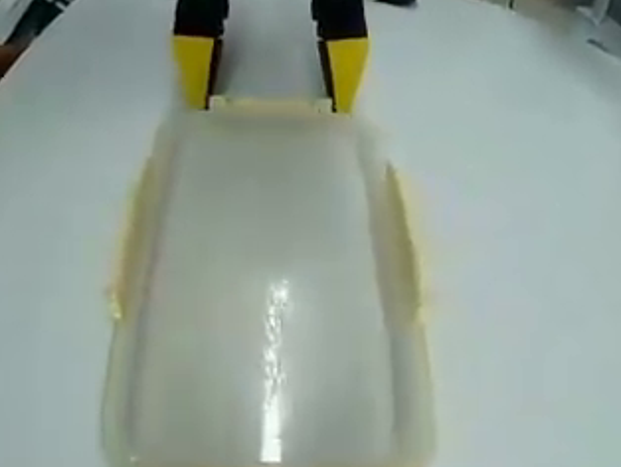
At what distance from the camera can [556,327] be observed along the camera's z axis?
16.3cm

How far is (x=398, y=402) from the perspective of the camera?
0.134 meters

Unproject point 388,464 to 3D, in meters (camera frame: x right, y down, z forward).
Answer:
(0.027, 0.073, 0.118)

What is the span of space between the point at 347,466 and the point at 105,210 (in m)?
0.145

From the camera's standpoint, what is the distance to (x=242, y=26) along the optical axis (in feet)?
0.941

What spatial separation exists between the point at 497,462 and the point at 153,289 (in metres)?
0.143

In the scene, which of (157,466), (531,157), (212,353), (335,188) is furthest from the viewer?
(531,157)

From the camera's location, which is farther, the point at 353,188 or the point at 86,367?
the point at 353,188

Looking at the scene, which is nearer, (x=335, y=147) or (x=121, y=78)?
(x=335, y=147)

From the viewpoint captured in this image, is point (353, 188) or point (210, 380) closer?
point (210, 380)

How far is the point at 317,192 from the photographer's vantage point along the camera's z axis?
0.186 meters

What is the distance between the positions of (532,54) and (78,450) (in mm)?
453

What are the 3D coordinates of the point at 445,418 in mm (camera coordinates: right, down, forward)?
(51, 65, 135)

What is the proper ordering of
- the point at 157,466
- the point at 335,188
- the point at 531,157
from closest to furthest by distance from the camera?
the point at 157,466, the point at 335,188, the point at 531,157

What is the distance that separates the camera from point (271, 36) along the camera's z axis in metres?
0.279

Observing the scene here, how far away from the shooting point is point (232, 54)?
25.9 cm

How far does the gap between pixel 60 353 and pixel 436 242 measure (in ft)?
0.535

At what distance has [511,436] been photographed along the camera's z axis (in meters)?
0.133

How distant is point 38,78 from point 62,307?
19.8 centimetres

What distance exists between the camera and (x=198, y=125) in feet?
0.679

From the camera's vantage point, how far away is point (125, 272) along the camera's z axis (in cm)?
14.3

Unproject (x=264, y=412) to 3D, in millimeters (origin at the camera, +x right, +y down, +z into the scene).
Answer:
(-13, 54, 118)

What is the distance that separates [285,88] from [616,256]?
0.716 feet
